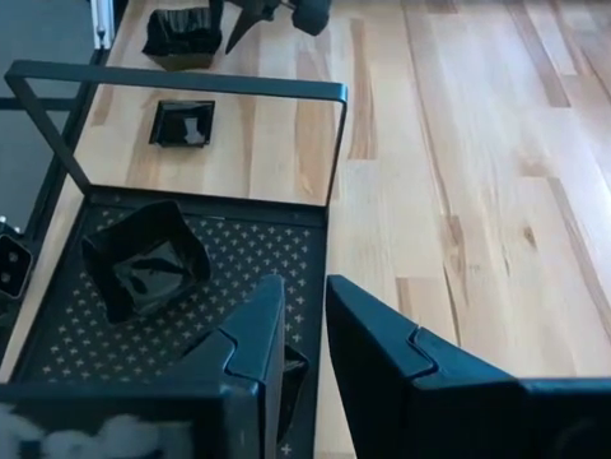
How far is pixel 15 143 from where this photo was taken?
1469mm

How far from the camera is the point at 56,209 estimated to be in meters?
0.380

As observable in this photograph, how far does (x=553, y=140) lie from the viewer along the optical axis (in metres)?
0.453

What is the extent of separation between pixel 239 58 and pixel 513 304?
400 mm

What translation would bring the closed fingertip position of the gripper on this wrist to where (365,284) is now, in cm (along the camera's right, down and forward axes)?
(4.9, 2.9, 25.0)

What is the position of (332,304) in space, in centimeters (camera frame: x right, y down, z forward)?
(0.6, 1.8, 10.0)

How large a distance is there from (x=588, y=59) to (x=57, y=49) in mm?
1971

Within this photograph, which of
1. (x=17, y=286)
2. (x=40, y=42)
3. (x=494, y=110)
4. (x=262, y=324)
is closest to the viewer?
(x=262, y=324)

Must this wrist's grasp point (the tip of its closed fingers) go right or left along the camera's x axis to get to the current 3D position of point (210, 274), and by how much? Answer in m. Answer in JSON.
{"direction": "left", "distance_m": 0.084}

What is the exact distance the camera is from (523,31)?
54.7cm

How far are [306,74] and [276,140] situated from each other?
0.109m

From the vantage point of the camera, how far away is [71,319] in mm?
327

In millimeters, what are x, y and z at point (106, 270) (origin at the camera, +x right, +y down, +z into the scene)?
(-168, 35, 336)

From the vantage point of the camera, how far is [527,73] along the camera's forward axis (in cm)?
50.6

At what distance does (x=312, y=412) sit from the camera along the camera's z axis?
304 mm

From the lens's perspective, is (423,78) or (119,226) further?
(423,78)

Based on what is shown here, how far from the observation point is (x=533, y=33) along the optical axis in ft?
1.788

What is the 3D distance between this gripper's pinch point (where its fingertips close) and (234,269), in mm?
258

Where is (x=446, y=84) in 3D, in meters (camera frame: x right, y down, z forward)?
(0.162, -0.168, 0.491)

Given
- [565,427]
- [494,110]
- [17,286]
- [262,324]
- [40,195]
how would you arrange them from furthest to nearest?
[494,110], [40,195], [17,286], [262,324], [565,427]

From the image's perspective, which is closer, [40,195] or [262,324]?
[262,324]

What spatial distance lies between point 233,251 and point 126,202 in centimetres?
11.9

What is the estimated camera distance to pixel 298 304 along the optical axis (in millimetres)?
346

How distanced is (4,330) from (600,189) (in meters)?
0.558

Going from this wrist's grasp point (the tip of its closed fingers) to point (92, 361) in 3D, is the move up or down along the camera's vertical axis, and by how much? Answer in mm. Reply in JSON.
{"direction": "down", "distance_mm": 85}

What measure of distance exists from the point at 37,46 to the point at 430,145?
198.9 cm

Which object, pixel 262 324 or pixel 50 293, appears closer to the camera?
pixel 262 324
